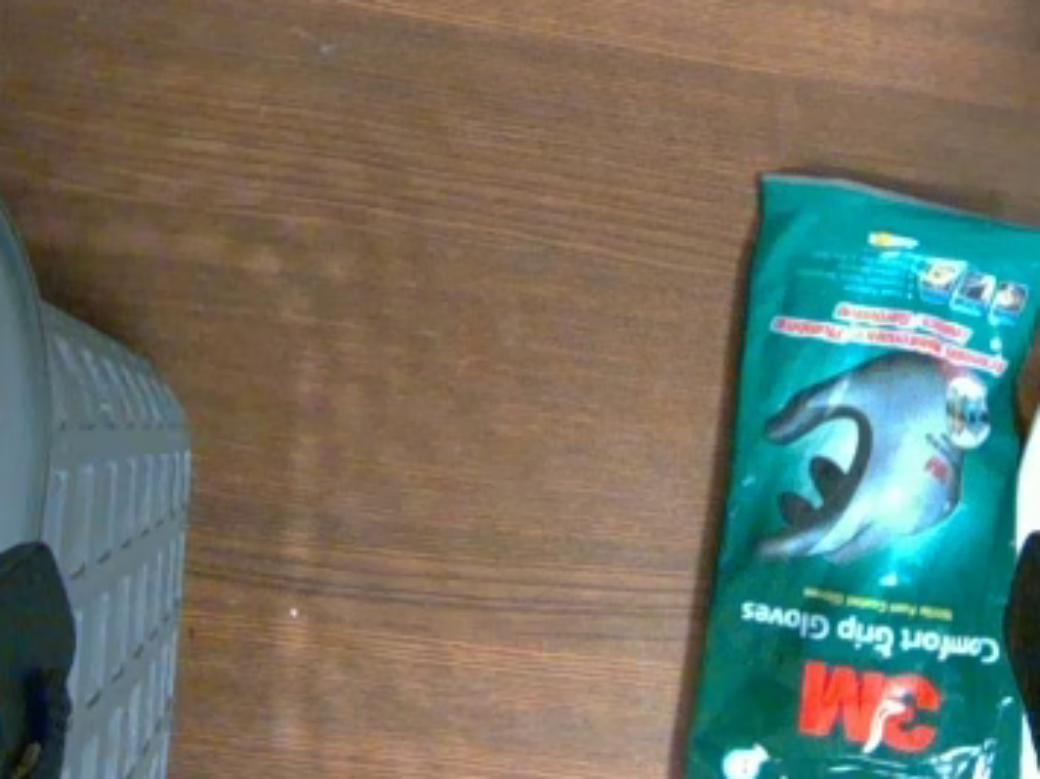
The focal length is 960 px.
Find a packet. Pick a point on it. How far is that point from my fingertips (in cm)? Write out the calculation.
Where the fingertips would meet: at (535, 593), depth ≈ 9.5 cm
Packet: at (856, 689), depth ≈ 40.4 cm
Forward = object depth − fingertip depth = 40.4 − 9.5 = 30.9 cm
Right of the fingertips ≈ 13.4 cm
Down from the fingertips ≈ 15.1 cm
Distance = √(forward² + right² + down²) = √(30.9² + 13.4² + 15.1²) = 36.9 cm
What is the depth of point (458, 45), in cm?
46.0
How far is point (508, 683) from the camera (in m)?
0.415
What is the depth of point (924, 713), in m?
0.401
